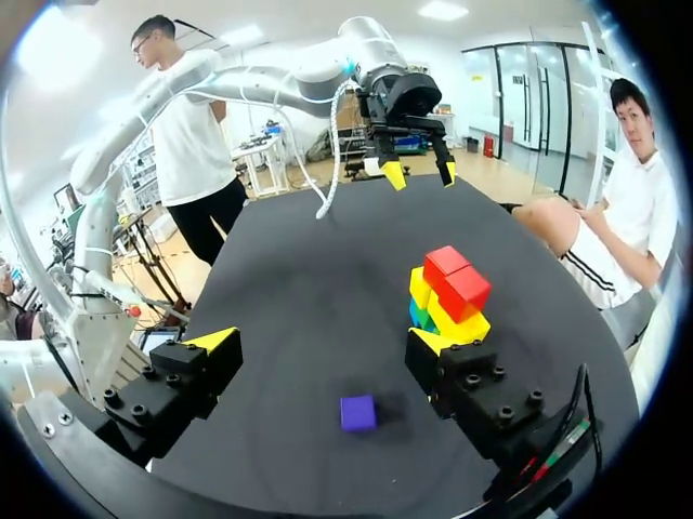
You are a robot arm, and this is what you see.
What's the distance to the point at (509,320) from the camera position? In inches, please. Tell me briefly.
8.9 in, roughly.
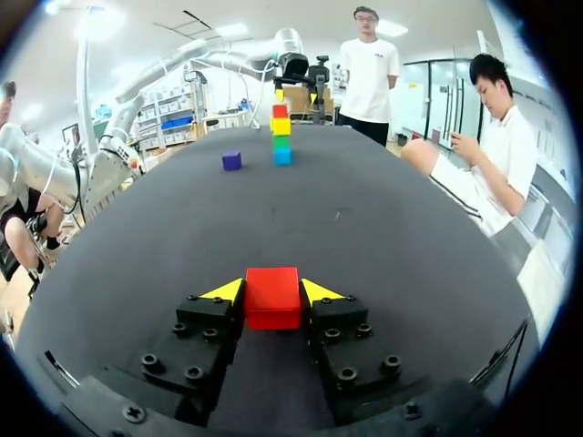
What's the distance to the point at (221,316) from the camera position? In inches, please. Tell me briefly.
2.6 in, roughly.
